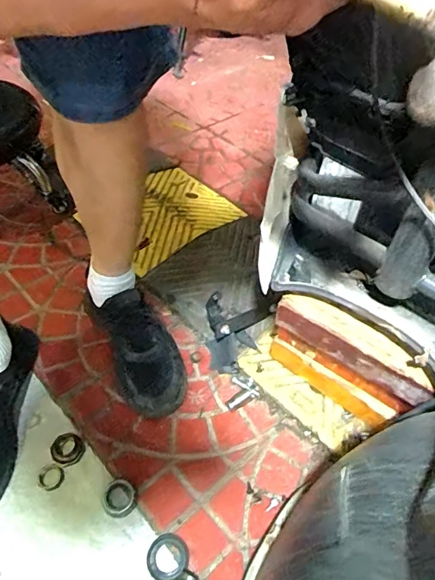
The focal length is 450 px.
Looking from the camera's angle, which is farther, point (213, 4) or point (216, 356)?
point (216, 356)

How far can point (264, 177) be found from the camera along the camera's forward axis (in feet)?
3.542

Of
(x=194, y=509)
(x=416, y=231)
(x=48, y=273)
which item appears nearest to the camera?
(x=416, y=231)

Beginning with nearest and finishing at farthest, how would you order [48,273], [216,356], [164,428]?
1. [164,428]
2. [216,356]
3. [48,273]

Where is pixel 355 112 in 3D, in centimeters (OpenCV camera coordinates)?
(14.7, -18.8, 47.3)

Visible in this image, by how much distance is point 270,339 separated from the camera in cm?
76.2

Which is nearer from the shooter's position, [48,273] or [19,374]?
[19,374]

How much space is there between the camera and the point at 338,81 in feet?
1.522

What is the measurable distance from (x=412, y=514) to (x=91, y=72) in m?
0.482

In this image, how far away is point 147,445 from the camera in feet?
2.056

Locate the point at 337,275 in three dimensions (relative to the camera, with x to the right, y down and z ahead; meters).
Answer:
(0.166, -0.019, 0.616)

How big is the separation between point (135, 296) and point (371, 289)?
1.170 feet

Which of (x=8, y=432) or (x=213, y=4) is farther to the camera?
(x=8, y=432)

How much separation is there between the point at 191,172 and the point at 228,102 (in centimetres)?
38.6

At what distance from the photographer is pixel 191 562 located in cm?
53.6

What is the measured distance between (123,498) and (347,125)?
0.526 m

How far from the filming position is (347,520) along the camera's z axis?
0.388m

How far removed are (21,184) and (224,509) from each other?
834 mm

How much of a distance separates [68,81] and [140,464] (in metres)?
0.473

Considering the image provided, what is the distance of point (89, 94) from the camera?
0.431m

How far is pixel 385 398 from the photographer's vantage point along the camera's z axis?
59.9cm

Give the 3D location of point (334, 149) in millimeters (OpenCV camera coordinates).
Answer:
(144, -172, 546)

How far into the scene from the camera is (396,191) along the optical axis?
18.85 inches
